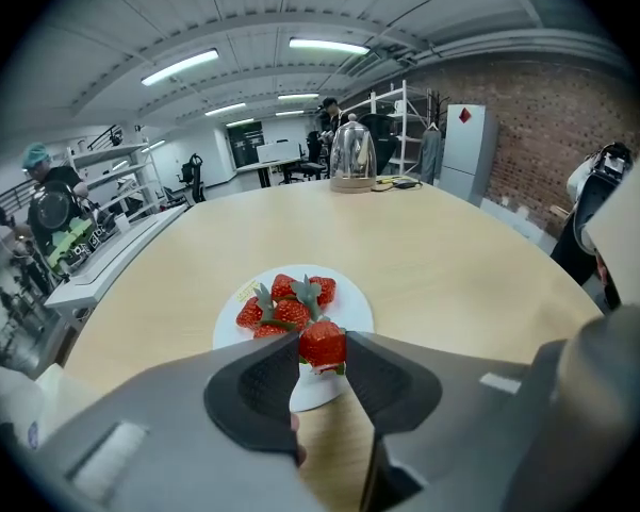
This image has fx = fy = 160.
### Distance of the single strawberry at (322, 343) from the lens?
about 96mm

### Roughly how far is the single strawberry at (322, 343) from the white plate at (353, 307) in the actual scene?
about 63mm

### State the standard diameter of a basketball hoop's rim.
18 inches (about 46 cm)

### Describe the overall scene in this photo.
A gripper is working over a light wooden table in a large workshop-like room with shelves, ceiling lights and a brick wall. Strawberries sit on a plate in front of it, and a clear glass dome stands near the far edge of the table. A few people are visible around the room.

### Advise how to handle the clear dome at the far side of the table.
Grip it gently and keep it upright, as it looks like glass and could break.

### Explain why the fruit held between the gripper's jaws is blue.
It isn't blue; the strawberry between the jaws is red.

### Looking at this photo, what's the depth of the spot at pixel (383, 162)?
about 1132mm

### Compute the depth of the white plate at (353, 307) in camera coordinates.
about 151mm

